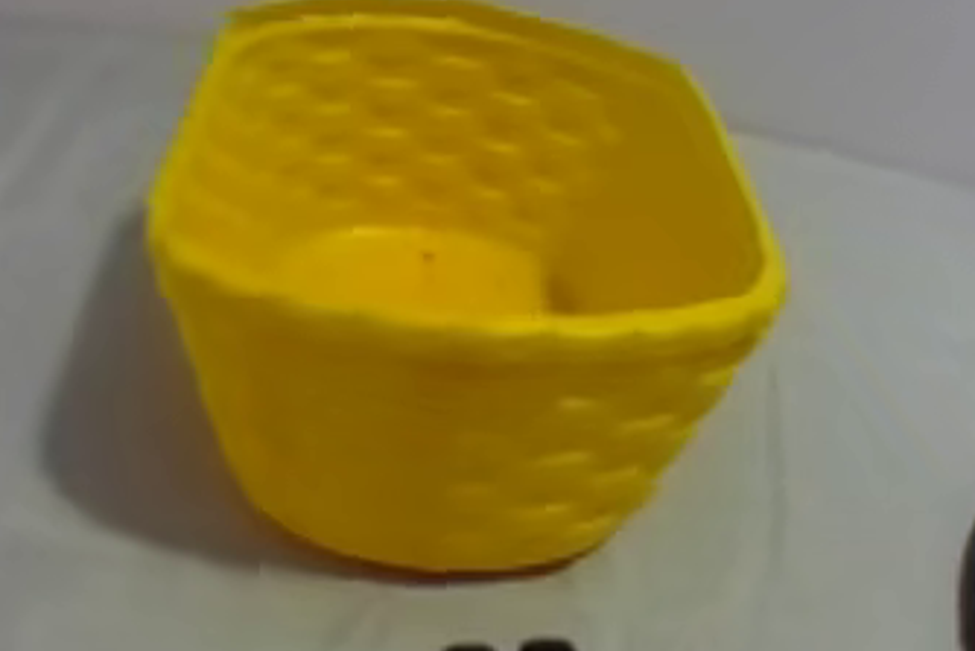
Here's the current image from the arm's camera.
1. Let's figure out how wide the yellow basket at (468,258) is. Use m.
0.18 m
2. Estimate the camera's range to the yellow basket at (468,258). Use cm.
50 cm
